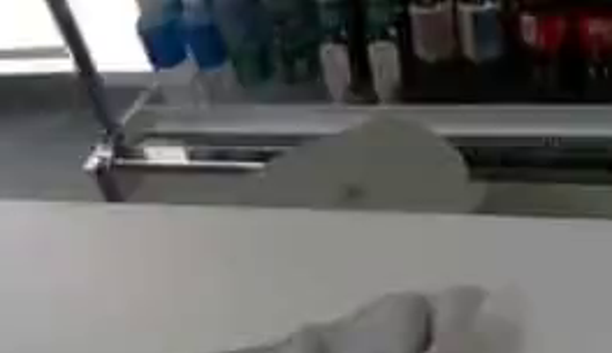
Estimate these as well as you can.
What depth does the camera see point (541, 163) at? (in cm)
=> 103.7cm
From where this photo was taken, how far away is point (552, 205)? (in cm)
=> 101.8cm
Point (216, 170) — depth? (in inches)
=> 48.4in
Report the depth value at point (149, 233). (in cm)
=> 32.4cm
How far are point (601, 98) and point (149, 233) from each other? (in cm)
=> 84.5cm
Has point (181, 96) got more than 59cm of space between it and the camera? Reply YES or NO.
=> YES
